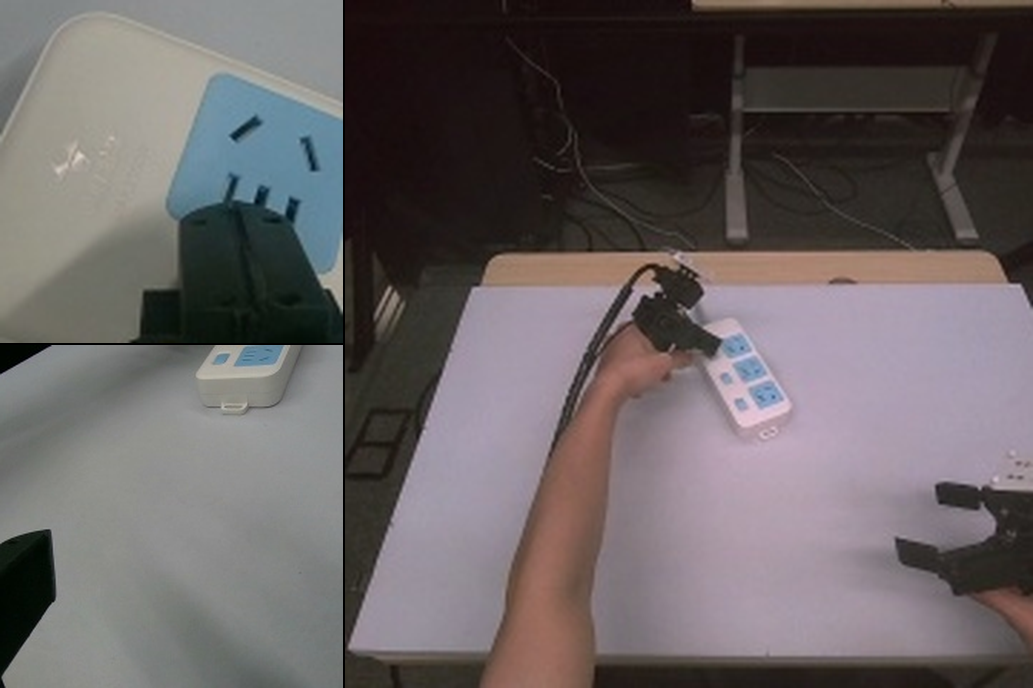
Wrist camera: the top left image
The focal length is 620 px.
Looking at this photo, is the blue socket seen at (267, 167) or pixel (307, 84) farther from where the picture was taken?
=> Pixel (307, 84)
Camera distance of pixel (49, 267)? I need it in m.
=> 0.107 m
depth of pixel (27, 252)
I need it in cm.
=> 10.8 cm
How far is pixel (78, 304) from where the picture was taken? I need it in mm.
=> 106 mm
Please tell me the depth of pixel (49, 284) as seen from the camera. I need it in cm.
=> 10.6 cm
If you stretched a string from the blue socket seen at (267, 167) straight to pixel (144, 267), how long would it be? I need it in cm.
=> 3.2 cm
